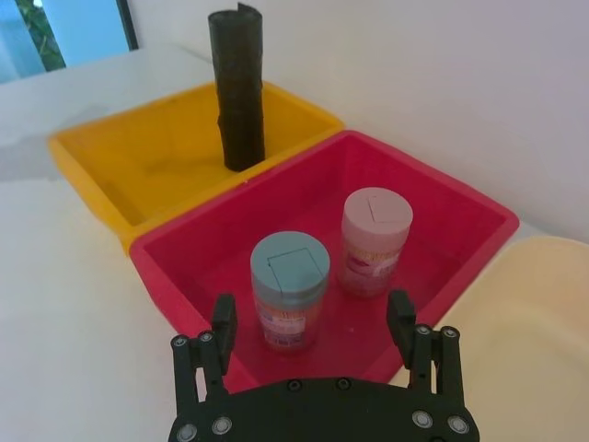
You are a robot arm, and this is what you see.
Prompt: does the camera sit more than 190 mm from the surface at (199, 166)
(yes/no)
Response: Yes.

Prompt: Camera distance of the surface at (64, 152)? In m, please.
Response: About 0.340 m.

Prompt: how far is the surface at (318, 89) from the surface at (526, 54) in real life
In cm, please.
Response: About 23.5 cm.

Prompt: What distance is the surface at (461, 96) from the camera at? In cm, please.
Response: About 34.3 cm.

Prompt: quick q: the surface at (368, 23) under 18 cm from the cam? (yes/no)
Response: No.

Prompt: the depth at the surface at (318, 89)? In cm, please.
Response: About 46.1 cm.

